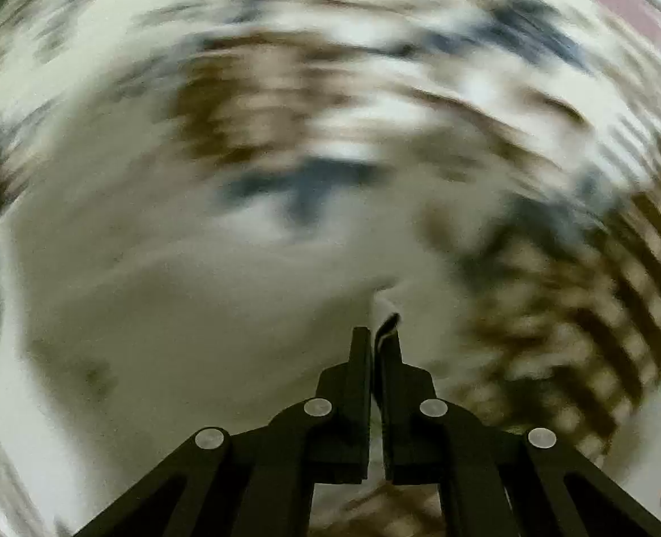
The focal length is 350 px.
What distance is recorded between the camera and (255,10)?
198 millimetres

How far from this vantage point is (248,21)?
197mm

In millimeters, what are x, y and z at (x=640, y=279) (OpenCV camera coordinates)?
(164, 9, 131)

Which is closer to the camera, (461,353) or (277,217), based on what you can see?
(461,353)

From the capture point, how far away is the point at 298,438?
0.223 feet

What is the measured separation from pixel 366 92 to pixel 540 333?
154mm

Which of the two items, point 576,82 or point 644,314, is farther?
point 576,82

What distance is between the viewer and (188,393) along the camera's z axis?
0.149 meters

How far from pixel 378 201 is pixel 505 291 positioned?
0.241ft

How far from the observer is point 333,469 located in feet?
0.216

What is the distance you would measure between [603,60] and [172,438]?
34.2 centimetres

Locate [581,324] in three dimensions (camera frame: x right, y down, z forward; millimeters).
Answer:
(120, 29, 135)

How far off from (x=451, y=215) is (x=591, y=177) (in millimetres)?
87

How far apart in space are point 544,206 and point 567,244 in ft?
0.076

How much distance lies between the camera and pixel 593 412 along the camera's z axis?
0.125 m

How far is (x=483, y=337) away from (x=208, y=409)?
0.427ft

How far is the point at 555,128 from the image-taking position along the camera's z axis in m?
0.151

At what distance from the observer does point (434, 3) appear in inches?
6.92

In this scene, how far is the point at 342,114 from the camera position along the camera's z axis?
6.73 inches

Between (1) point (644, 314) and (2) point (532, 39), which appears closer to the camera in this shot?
(1) point (644, 314)

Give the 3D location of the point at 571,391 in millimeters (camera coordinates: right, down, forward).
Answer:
(113, 62, 130)
